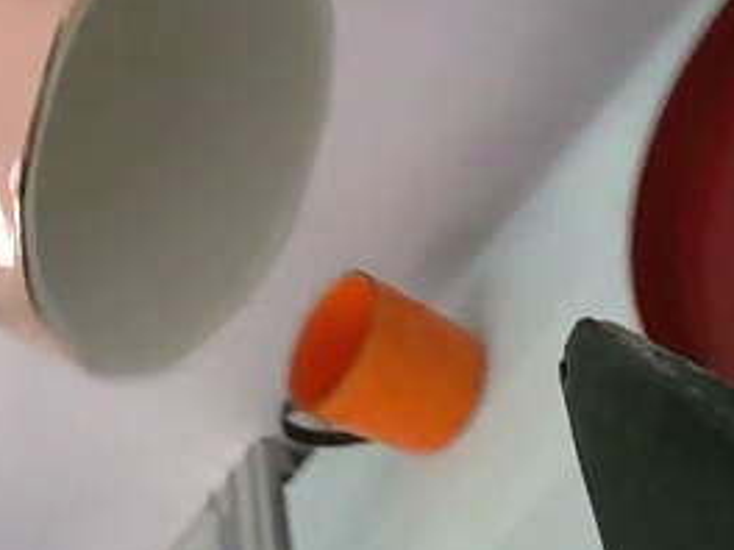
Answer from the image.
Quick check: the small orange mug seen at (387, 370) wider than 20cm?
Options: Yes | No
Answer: No
